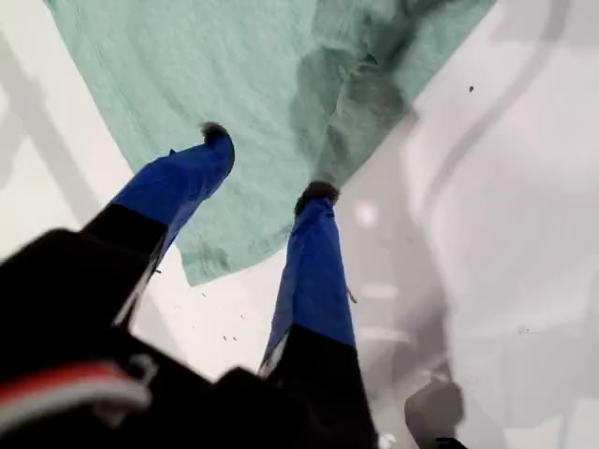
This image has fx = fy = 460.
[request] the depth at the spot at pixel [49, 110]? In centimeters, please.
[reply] The z-distance from the camera to the spot at pixel [49, 110] is 34.0 cm.
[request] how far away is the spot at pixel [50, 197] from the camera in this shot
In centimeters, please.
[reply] The z-distance from the camera to the spot at pixel [50, 197] is 37.0 cm.
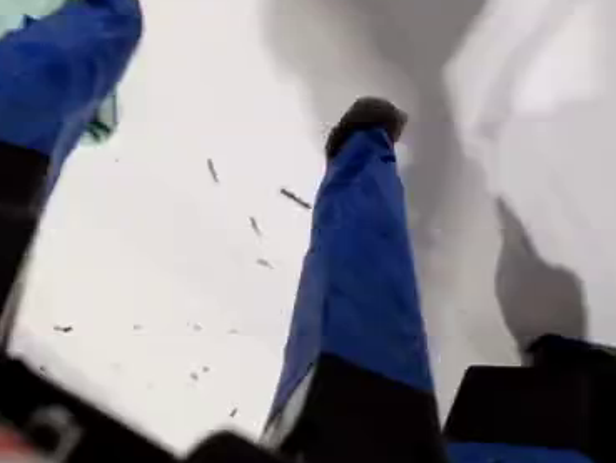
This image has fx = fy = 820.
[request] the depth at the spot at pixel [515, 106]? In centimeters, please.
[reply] The z-distance from the camera to the spot at pixel [515, 106] is 29.5 cm.
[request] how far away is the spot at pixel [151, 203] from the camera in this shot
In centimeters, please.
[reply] The z-distance from the camera to the spot at pixel [151, 203] is 36.4 cm.
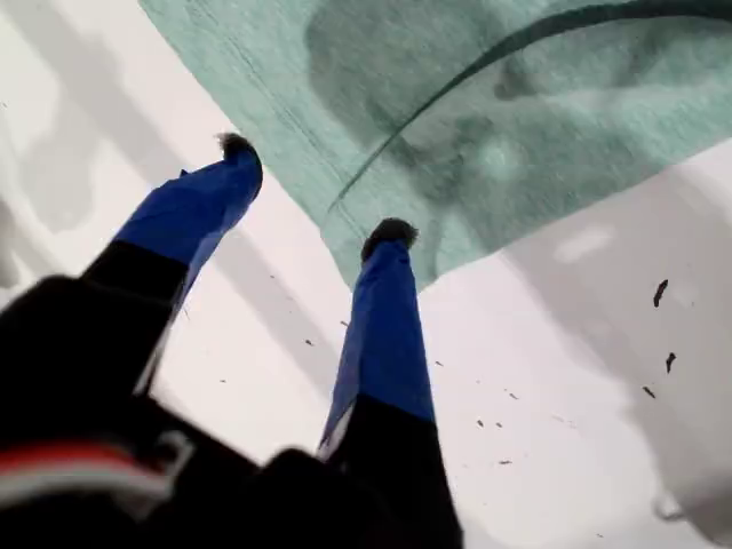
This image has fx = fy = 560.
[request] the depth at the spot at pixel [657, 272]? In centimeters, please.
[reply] The z-distance from the camera to the spot at pixel [657, 272] is 18.5 cm.
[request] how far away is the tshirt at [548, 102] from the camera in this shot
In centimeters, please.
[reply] The z-distance from the camera to the tshirt at [548, 102] is 16.6 cm.
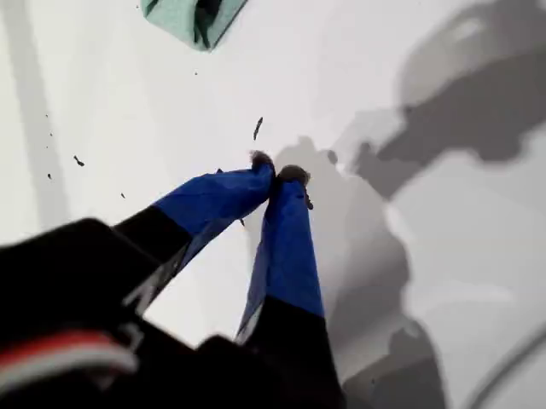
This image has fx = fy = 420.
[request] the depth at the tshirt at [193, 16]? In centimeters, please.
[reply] The z-distance from the camera to the tshirt at [193, 16] is 19.8 cm.
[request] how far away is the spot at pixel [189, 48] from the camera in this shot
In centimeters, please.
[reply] The z-distance from the camera to the spot at pixel [189, 48] is 21.8 cm.
